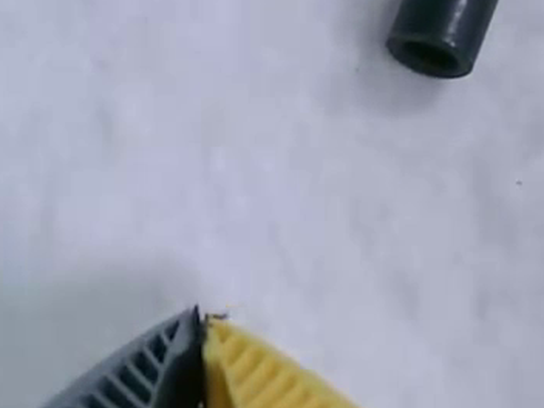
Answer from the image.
Q: Please compute the straight-line distance between the spot at pixel (84,180) and the spot at pixel (113,376).
(1) 8.8 cm
(2) 3.1 cm
(3) 5.2 cm
(4) 14.7 cm
A: (3)
Q: What's the depth of the spot at pixel (192,169) in this frame?
(1) 14.5 cm
(2) 1.9 cm
(3) 7.4 cm
(4) 3.7 cm
A: (1)
Q: I'd like the distance from the camera to the spot at pixel (84,180).
(1) 31.5 cm
(2) 14.5 cm
(3) 68.6 cm
(4) 149.3 cm
A: (2)
Q: What distance is there between the spot at pixel (176,40) and the spot at pixel (0,278)?
(1) 6.2 cm
(2) 3.0 cm
A: (1)
Q: Give me the range from the camera to the spot at pixel (113,376).
(1) 10.6 cm
(2) 23.3 cm
(3) 51.1 cm
A: (1)
Q: How far are the spot at pixel (408,368) and the spot at pixel (192,169) from each other?
(1) 3.5 cm
(2) 6.0 cm
(3) 17.3 cm
(4) 10.2 cm
A: (2)
